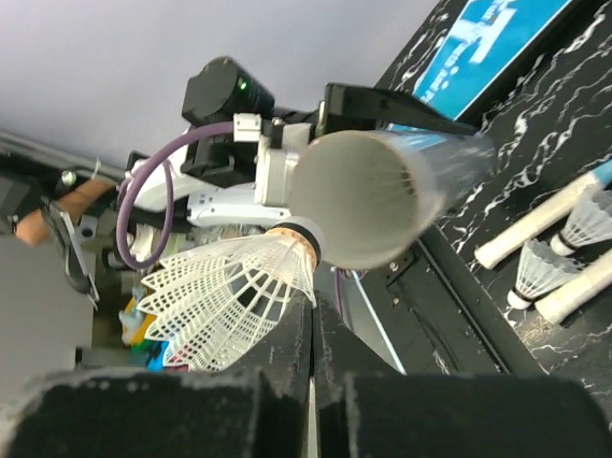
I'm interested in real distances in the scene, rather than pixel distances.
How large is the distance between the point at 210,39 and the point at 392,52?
1.119 feet

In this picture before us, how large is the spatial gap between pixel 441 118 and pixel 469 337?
321 millimetres

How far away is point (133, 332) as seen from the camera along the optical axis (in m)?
2.254

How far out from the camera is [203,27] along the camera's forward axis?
2.320 feet

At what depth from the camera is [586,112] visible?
1.631ft

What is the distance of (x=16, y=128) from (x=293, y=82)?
0.491 meters

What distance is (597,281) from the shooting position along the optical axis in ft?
1.385

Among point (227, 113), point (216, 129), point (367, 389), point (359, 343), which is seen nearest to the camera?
point (367, 389)

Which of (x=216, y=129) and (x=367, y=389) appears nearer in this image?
(x=367, y=389)

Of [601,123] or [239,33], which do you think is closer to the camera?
[601,123]

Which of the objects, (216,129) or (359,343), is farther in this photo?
(216,129)

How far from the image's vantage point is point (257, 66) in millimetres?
779

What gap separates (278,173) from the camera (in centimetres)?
29.3

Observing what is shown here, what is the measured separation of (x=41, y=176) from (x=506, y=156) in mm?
805

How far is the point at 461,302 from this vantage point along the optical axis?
0.562 metres

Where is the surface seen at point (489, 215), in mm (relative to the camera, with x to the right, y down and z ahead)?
(249, -18, 562)

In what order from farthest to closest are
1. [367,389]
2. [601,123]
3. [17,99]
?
[17,99]
[601,123]
[367,389]

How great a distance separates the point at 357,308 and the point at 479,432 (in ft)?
2.251

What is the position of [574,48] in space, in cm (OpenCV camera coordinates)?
(34.4, -23.0, 52.9)

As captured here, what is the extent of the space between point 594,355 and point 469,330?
145 mm

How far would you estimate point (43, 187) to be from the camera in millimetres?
822

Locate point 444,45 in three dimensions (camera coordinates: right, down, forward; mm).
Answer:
(227, -299, 685)

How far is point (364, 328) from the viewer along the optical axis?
680 millimetres
